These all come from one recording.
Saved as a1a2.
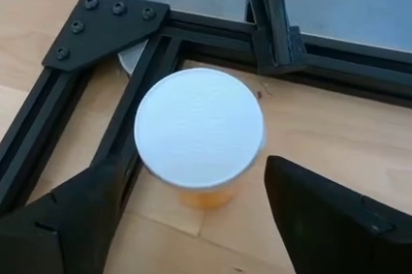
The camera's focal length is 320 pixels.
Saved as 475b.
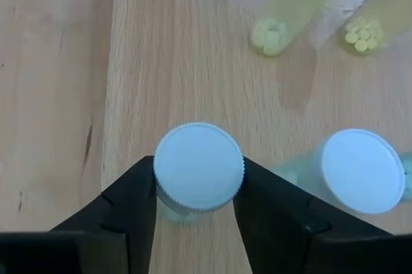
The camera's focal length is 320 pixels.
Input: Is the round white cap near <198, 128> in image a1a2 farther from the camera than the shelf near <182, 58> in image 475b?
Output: Nope
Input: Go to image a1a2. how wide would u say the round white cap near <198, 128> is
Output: Approximately 4.5 centimetres
